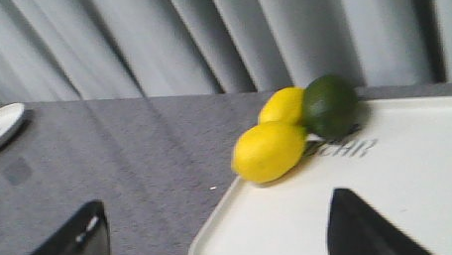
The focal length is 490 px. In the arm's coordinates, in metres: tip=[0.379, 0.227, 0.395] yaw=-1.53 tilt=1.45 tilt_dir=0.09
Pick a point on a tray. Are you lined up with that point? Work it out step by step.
Tray: at (440, 164)
Spot straight below the gripper: below the picture
Gap right in the picture ≈ 0.100 m
Gap up in the picture ≈ 0.301 m
Picture right, in the arm's axes = (cos(yaw), sin(yaw)) = (cos(-1.53), sin(-1.53)) = (0.041, -0.999)
Picture up, in the arm's axes = (-sin(yaw), cos(yaw)) = (0.999, 0.041)
Move = gap right · picture right + gap up · picture up = 0.100 · (0.041, -0.999) + 0.301 · (0.999, 0.041) = (0.305, -0.088) m
Target = tip + move = (0.379, 0.227) + (0.305, -0.088) = (0.684, 0.139) m
Distance to move = √(0.305² + (-0.088)²) = 0.317 m
Lined up (within 0.02 m)? 0.317 ≥ 0.02, so no
